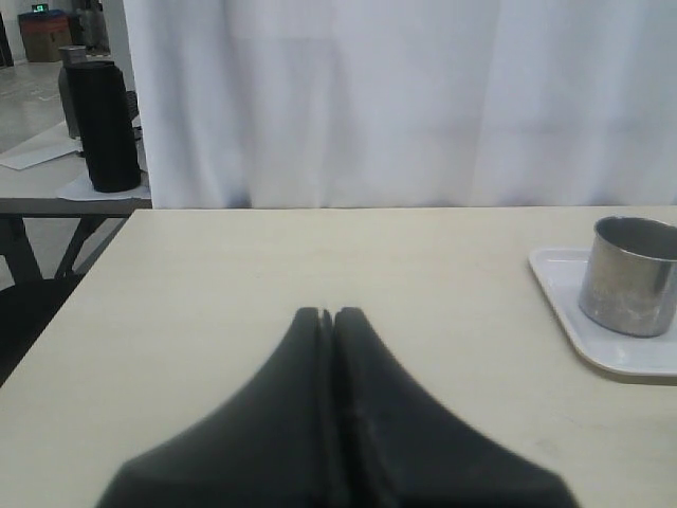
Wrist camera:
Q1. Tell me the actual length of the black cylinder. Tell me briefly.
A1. I'd put the black cylinder at 18.4 centimeters.

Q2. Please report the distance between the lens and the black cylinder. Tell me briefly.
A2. 73.5 centimeters, roughly.

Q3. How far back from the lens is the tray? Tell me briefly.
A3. Somewhere near 43.9 centimeters.

